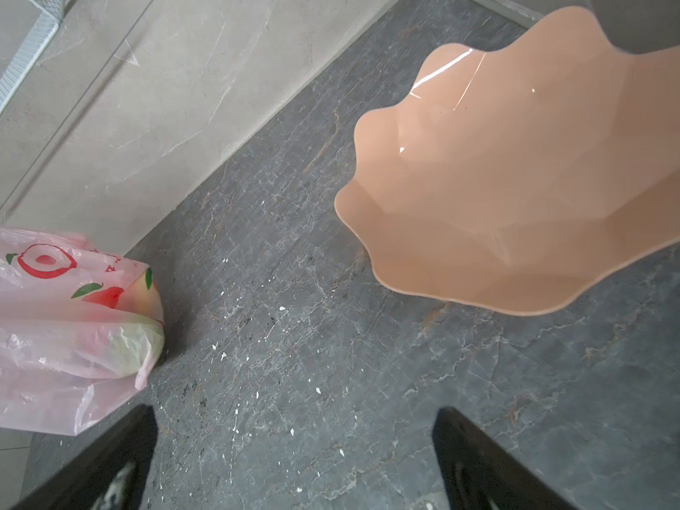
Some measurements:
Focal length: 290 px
Prompt: What's the camera's distance to the fruits at pixel [137, 344]? Use centimetres. Round it. Just the number.
Response: 31

Prompt: In this picture, how far from the camera is the plate at pixel [524, 185]? Use centimetres. Round it. Just the number.
Response: 29

Prompt: Tell me the distance from the viewpoint to the spot at [395, 340]. Use centimetres. Round it. Just the number.
Response: 30

Prompt: Ranking the spot at [171, 50] and the spot at [605, 426] by distance from the camera, which comes out farther?
Response: spot at [171, 50]

Prompt: Depth to the spot at [335, 90], please. Use centimetres. Round it. Just the number.
Response: 47

Prompt: How far apart are the plate at pixel [524, 185] and the fruits at pixel [137, 344] in real space, point to point? Use centimetres. Round it. Just the number.
Response: 44

